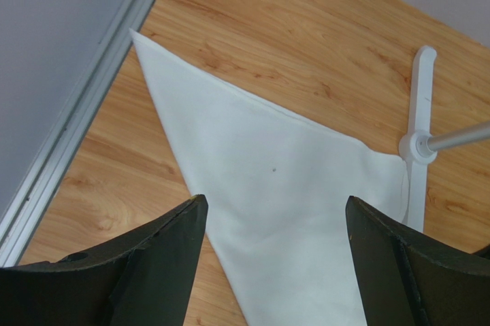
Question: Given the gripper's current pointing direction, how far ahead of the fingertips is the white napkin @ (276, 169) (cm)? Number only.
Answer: 19

